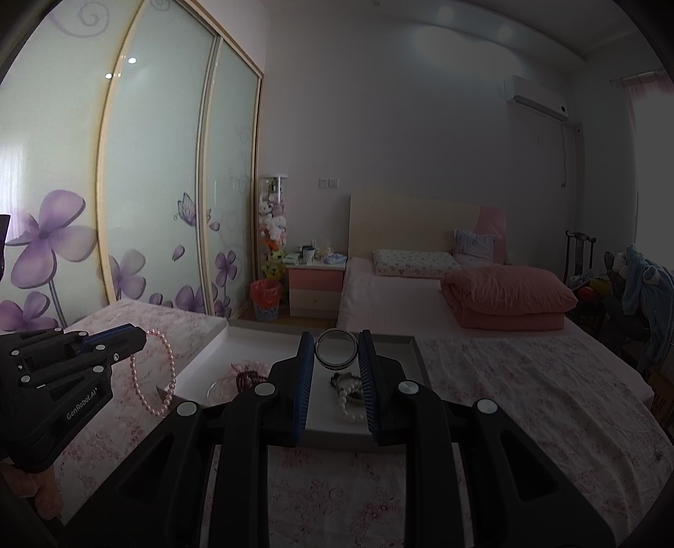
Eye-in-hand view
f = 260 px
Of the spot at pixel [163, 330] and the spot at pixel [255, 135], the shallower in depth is the spot at pixel [163, 330].
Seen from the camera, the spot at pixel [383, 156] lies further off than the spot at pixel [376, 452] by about 1.9 m.
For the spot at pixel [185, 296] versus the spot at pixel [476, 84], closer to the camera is the spot at pixel [185, 296].
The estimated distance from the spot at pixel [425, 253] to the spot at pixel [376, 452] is 2.0 m.
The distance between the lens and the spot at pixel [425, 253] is 2.1 m.
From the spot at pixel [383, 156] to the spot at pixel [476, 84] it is 1.3 m.
